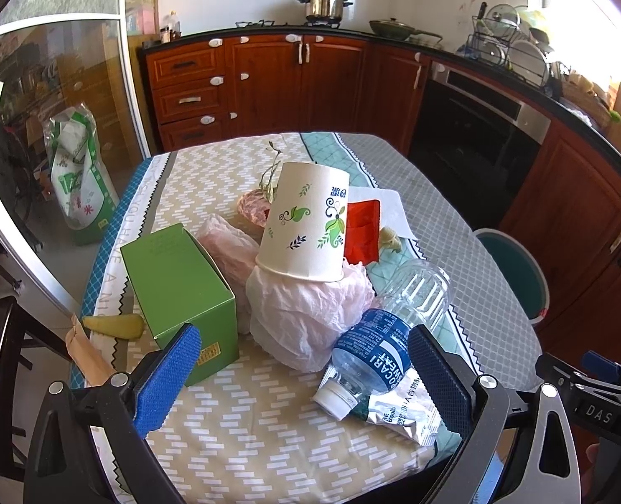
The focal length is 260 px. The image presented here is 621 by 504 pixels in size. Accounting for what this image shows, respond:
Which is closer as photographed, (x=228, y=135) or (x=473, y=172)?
(x=473, y=172)

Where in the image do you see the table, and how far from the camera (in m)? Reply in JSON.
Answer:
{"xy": [235, 436], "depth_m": 0.170}

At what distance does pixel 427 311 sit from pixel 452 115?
3.078ft

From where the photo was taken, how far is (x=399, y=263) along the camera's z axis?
0.311 meters

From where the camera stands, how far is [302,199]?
0.570 feet

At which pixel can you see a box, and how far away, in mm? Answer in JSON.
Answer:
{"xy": [184, 294], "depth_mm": 153}

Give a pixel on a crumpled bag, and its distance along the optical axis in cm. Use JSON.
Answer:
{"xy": [305, 315], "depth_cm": 18.0}

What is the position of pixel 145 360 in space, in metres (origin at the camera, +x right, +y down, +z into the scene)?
(-0.059, 0.039, 0.072)

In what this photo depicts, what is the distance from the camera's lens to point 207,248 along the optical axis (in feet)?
0.727

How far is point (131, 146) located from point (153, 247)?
42.93 inches

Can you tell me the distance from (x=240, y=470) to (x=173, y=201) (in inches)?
14.89

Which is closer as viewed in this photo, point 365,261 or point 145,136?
point 365,261

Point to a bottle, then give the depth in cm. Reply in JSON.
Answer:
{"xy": [376, 353], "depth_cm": 17.0}

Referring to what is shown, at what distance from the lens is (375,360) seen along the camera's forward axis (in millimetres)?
168

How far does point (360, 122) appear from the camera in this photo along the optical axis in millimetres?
1455

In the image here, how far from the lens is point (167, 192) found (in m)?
0.383

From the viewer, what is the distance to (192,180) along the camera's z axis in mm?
406

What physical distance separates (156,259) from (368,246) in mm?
185

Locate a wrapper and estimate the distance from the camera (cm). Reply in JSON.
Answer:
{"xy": [405, 415], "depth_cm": 18.0}

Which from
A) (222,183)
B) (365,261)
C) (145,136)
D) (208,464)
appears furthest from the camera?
(145,136)

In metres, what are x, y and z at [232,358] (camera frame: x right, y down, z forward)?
(-0.070, 0.096, 0.210)

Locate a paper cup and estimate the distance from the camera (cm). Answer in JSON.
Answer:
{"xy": [305, 219], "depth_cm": 17.4}

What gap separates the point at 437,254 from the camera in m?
0.327
